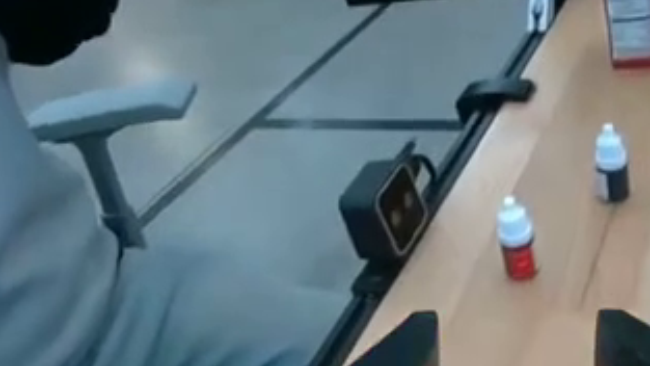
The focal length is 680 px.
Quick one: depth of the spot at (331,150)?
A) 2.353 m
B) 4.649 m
A) 2.353 m
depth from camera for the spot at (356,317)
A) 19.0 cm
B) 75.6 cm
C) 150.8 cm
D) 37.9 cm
D) 37.9 cm
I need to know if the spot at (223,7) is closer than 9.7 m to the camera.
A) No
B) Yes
B) Yes
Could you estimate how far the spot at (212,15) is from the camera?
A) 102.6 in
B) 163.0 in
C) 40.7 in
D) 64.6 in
B) 163.0 in
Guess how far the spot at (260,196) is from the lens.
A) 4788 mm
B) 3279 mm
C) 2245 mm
C) 2245 mm
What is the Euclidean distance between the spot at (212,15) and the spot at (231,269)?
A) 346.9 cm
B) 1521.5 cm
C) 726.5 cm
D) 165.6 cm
A) 346.9 cm
